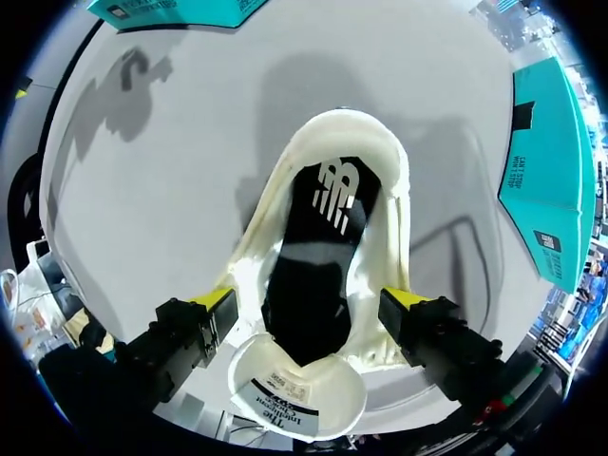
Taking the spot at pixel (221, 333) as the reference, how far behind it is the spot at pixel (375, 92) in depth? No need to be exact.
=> 9 centimeters
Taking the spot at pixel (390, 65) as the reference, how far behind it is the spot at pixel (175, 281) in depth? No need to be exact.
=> 4 centimeters
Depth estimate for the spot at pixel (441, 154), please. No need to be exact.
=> 18 centimeters
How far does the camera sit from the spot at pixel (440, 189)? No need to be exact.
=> 18 centimeters
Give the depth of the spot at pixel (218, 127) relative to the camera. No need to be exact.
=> 17 centimeters
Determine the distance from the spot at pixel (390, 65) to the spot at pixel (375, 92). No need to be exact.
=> 5 centimeters
